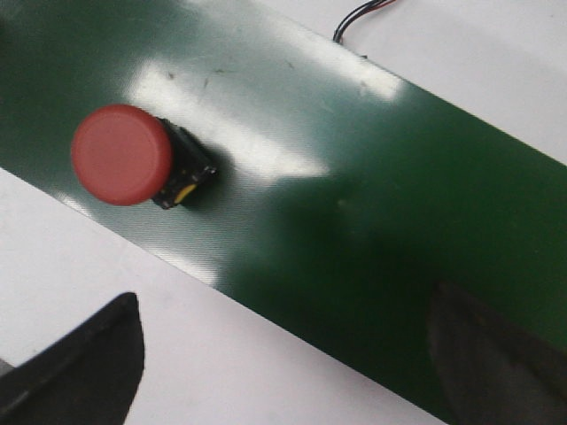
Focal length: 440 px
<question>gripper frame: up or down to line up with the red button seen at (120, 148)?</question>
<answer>Up.</answer>
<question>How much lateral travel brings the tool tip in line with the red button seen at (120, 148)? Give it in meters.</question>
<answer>0.064 m to the left.</answer>
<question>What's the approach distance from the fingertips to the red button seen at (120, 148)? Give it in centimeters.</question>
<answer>Approximately 6.4 cm.</answer>
